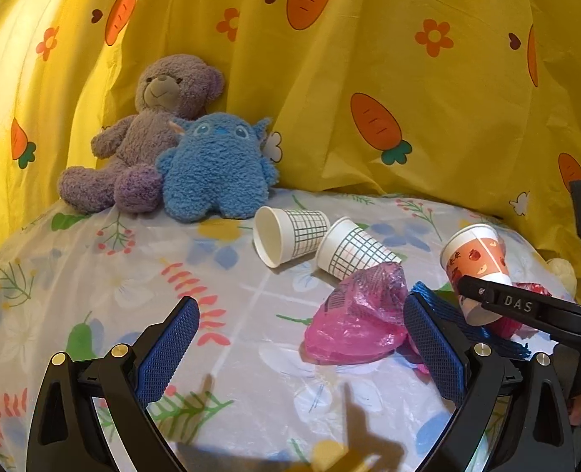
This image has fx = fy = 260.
By what amount is point x=306, y=305 deeper than point x=157, y=368? Answer in cm. Round it.
By about 18 centimeters.
Which is at a greater distance from the camera, point x=485, y=138 or point x=435, y=286?
Point x=485, y=138 is more distant.
Compute the depth of point x=112, y=160 in camera coordinates. Answer in cm. Round it.
41 centimeters from the camera.
Estimate the camera's range to point x=392, y=294. Answer in cm. Round it.
Looks like 18 centimeters.
What distance is point x=315, y=387 from the camera at? Answer in cm. Round it.
Roughly 17 centimeters.
Say how far point x=392, y=294 is from point x=112, y=160. Answer in cm. Round it.
54 centimeters
